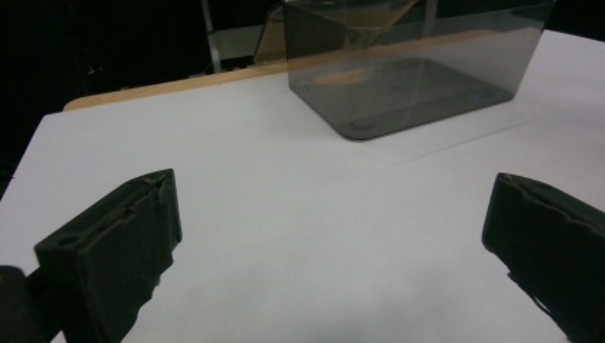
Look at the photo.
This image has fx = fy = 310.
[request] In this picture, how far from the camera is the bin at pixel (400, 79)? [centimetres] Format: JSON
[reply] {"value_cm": 26.3}
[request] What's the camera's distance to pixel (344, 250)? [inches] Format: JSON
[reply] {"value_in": 7.6}
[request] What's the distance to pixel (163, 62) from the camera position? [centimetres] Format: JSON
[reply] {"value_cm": 156.0}
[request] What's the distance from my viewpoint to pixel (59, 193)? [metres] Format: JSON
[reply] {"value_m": 0.244}
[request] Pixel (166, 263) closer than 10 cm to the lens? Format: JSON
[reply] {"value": true}
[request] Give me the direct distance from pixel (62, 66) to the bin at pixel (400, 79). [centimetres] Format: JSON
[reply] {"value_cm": 132.3}
